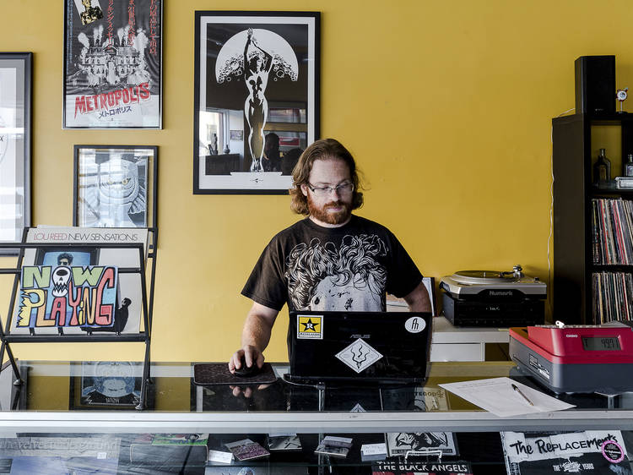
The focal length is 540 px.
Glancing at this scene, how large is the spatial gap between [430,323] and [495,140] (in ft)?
7.10

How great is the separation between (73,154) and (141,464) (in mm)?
2322

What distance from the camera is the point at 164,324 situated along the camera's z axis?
311cm

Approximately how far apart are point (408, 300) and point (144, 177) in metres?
1.76

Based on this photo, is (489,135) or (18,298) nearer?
(18,298)

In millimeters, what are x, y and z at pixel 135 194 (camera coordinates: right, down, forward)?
(-1027, -242, 3061)

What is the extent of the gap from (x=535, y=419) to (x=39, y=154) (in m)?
2.94

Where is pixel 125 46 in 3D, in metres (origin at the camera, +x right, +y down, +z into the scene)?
(-1.08, -1.08, 3.06)

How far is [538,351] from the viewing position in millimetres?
1333

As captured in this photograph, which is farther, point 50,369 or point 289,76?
point 289,76

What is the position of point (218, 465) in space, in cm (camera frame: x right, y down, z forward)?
(-22, 50, 119)

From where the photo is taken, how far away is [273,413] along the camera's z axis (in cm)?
116

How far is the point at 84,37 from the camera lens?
305 centimetres

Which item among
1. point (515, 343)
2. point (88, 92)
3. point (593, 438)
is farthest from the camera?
point (88, 92)

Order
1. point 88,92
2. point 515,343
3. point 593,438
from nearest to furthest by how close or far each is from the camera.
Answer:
point 593,438 < point 515,343 < point 88,92

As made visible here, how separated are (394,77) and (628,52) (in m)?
1.36

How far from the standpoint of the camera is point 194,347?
312cm

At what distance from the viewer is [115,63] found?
3.07 meters

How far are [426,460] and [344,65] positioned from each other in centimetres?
240

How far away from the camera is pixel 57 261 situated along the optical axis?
132cm

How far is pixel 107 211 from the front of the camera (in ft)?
10.0

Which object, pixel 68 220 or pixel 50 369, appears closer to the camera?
pixel 50 369

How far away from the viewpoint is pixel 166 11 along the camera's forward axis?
3070 mm
